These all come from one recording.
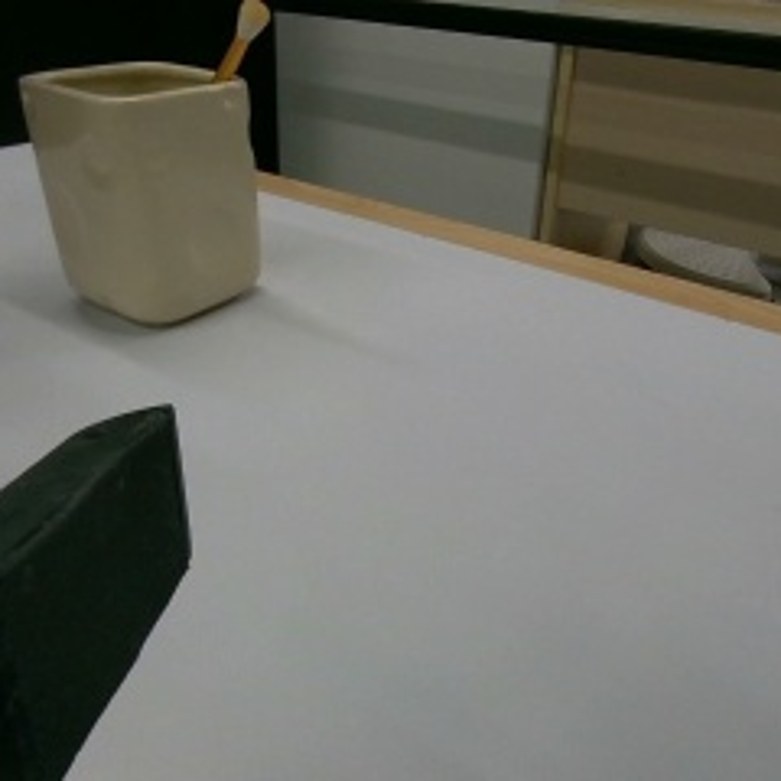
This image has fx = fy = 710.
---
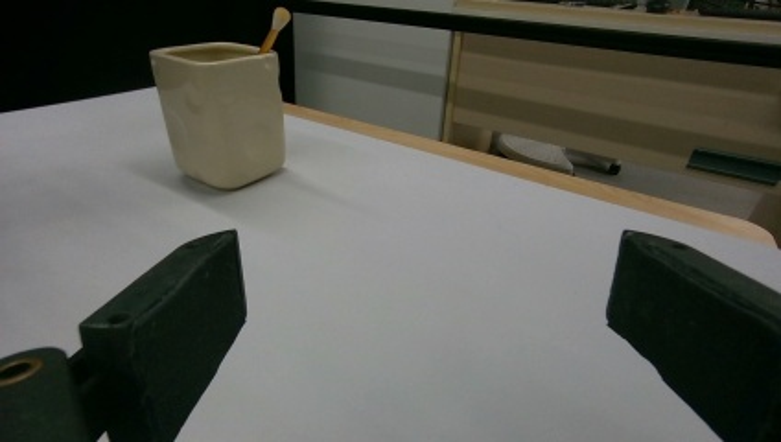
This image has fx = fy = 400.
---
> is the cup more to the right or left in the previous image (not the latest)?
left
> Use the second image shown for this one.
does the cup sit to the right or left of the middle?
left
